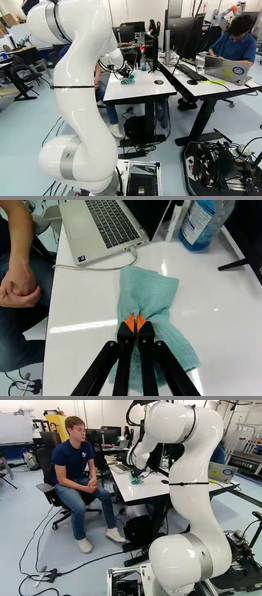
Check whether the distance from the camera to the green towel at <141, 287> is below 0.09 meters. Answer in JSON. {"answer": false}
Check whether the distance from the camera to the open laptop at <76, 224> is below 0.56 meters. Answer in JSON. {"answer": true}
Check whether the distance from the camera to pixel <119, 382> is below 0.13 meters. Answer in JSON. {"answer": true}
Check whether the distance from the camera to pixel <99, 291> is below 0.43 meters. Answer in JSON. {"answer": true}
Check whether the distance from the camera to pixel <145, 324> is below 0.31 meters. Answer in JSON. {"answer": true}
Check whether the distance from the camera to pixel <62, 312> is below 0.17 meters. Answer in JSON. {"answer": false}
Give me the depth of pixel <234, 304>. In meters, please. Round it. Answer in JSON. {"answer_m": 0.23}
